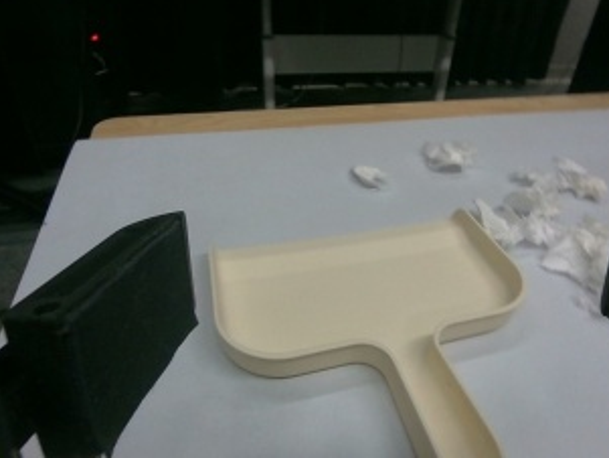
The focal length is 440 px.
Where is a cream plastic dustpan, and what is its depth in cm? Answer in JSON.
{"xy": [361, 298], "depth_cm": 25.1}
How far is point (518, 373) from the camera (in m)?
0.219
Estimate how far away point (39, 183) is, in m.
1.352
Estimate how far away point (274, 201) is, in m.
0.328
